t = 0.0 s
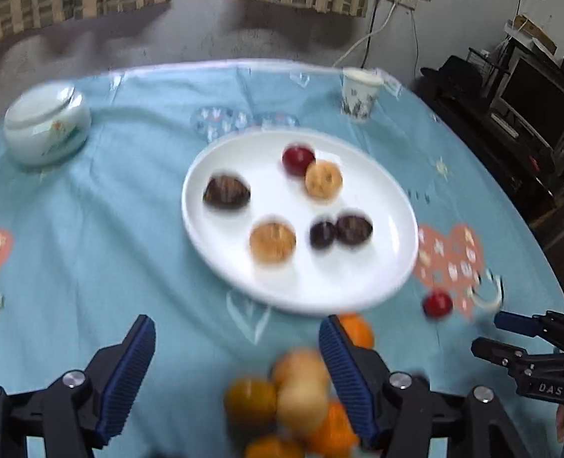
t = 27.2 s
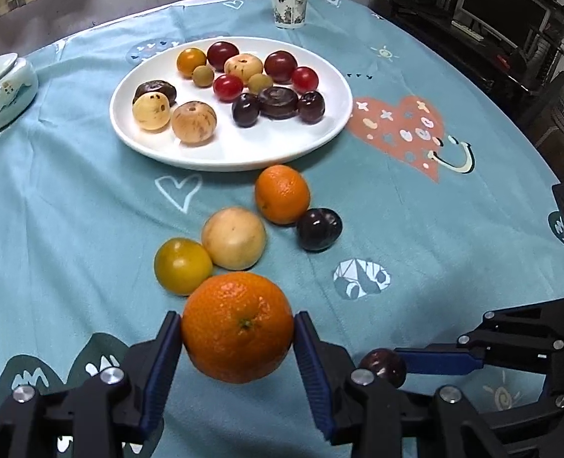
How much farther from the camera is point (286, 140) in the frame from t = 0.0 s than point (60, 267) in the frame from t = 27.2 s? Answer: 7.5 in
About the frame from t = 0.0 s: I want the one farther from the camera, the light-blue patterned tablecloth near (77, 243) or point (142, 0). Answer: Point (142, 0)
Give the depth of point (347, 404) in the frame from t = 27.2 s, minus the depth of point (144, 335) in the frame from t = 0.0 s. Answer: -1.0 in
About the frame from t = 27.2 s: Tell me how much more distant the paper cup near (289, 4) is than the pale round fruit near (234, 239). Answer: 8.3 in
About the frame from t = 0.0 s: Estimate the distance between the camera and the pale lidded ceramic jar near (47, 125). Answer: 11.0 in
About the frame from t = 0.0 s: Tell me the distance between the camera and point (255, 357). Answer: 9.2 in
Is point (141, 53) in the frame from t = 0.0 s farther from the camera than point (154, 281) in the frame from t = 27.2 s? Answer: Yes
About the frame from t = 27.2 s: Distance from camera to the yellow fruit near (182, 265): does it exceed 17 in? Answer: No
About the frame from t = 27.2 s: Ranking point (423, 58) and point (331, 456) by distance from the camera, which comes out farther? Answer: Point (423, 58)
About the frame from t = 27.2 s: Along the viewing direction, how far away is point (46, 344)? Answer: 6.5 in
